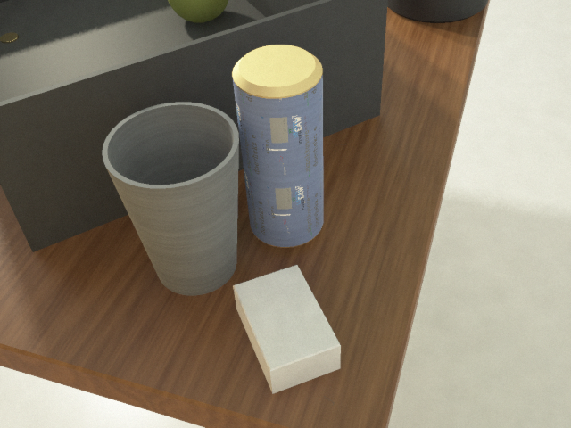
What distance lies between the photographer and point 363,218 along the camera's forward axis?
0.48 m

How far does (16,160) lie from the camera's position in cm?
41.9

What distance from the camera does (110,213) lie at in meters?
0.48

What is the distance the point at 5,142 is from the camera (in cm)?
40.8

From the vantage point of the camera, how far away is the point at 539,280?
147.8 centimetres

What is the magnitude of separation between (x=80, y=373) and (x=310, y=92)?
8.62 inches

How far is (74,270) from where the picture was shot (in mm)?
457

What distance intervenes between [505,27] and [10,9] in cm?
189.7

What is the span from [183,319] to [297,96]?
0.16m

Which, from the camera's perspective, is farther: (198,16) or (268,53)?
(198,16)

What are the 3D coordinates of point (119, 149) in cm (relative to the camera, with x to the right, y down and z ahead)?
(-9.9, -3.9, 39.4)

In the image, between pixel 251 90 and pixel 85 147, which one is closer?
pixel 251 90

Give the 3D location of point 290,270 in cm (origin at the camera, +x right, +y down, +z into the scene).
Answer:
(0.3, 3.6, 41.4)

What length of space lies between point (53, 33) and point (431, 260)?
1.07 m

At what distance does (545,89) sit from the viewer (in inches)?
78.16

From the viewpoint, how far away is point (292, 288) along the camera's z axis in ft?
1.33

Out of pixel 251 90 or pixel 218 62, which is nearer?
pixel 251 90

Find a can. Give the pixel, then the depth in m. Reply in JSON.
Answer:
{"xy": [281, 143], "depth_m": 0.391}
